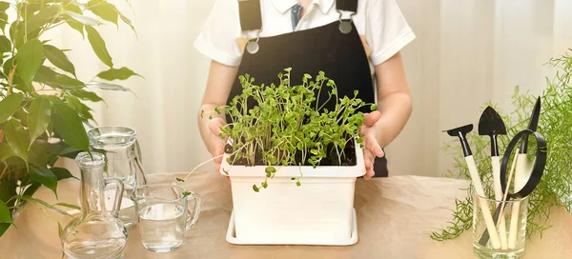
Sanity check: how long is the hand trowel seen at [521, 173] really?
about 0.21m
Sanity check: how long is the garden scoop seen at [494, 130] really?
about 0.20m
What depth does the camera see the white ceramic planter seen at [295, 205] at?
about 1.41m
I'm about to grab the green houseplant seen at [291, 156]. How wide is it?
about 0.24m
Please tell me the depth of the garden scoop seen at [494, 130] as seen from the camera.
about 1.45m
